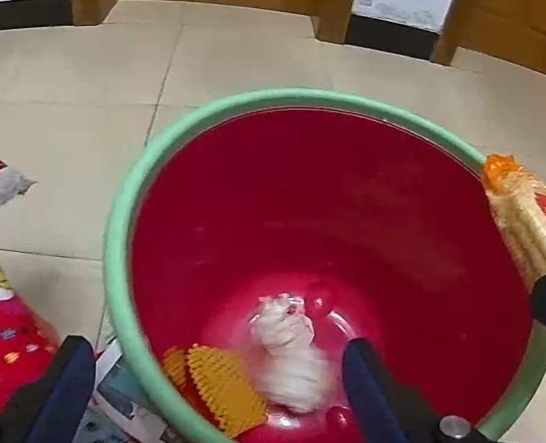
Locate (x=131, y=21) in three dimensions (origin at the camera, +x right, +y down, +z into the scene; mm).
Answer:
(-495, -734, 1380)

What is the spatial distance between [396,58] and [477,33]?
48.8cm

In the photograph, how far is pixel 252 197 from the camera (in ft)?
1.074

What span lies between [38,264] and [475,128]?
1.290m

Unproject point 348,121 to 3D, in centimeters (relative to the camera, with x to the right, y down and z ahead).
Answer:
(5.3, -6.9, 28.8)

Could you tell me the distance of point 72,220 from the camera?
826 millimetres

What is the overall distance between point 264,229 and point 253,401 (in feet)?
0.509

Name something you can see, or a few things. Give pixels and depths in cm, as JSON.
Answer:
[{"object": "white wad", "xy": [288, 356], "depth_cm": 39.3}]

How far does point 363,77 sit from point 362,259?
42.35 inches

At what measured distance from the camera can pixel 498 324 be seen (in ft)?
0.755

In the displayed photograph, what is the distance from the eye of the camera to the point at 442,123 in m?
1.239

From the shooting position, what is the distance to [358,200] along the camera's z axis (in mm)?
341

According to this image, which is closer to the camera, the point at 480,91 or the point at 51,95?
the point at 51,95

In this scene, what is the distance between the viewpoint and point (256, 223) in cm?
35.9

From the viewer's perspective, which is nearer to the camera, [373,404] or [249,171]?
[373,404]

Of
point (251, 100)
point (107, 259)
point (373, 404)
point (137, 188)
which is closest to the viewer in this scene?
point (373, 404)

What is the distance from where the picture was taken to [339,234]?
381 millimetres

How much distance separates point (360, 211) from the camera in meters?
0.349
